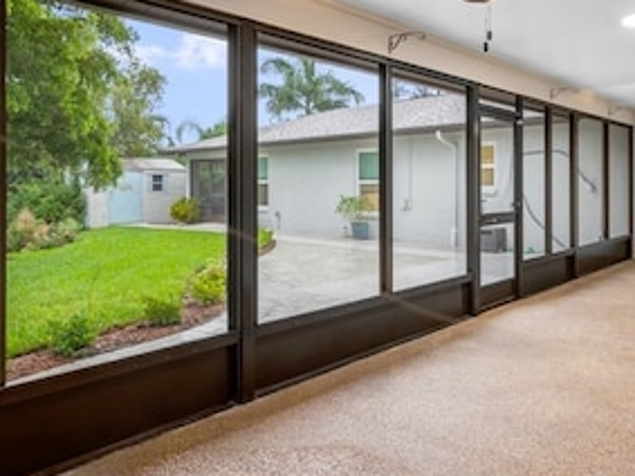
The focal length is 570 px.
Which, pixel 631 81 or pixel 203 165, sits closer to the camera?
pixel 203 165

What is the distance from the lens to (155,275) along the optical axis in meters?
3.21

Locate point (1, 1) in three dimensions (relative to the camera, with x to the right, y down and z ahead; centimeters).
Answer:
(-130, -99, 232)

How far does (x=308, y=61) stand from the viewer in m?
3.81

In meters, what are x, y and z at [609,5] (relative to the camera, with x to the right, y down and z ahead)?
(1.94, -1.55, 3.62)

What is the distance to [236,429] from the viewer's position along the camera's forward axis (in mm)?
3011

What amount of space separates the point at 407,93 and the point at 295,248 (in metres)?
1.62

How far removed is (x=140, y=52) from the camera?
115 inches

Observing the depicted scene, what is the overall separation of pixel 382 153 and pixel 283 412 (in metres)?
1.99

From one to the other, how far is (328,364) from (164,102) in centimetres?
199

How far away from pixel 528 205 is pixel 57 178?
16.5 feet

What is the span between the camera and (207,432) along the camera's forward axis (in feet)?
9.81

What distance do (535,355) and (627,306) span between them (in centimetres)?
210

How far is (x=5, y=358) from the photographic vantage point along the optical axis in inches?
97.9

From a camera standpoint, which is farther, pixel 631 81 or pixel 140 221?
pixel 631 81

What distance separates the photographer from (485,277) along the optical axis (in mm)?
5613

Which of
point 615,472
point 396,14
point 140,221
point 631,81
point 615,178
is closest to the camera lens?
point 615,472

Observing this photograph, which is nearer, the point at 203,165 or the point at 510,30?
the point at 203,165

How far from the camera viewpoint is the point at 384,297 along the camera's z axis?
430cm

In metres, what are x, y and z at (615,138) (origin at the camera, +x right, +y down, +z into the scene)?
(4.47, -1.53, 8.36)

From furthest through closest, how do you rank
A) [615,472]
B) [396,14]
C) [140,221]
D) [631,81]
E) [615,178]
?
1. [615,178]
2. [631,81]
3. [396,14]
4. [140,221]
5. [615,472]

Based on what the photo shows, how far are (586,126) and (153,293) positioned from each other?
6.63 metres

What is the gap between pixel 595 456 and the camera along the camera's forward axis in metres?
2.63
